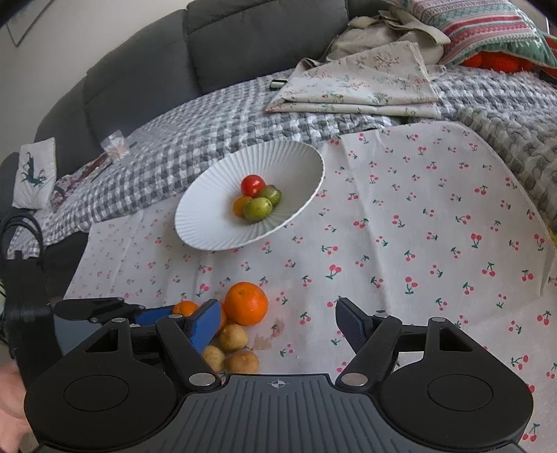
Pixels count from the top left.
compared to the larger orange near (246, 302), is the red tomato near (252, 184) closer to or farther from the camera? Farther
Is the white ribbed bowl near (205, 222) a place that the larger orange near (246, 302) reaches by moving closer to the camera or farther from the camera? Farther
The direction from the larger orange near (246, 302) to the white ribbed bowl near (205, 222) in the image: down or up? Up
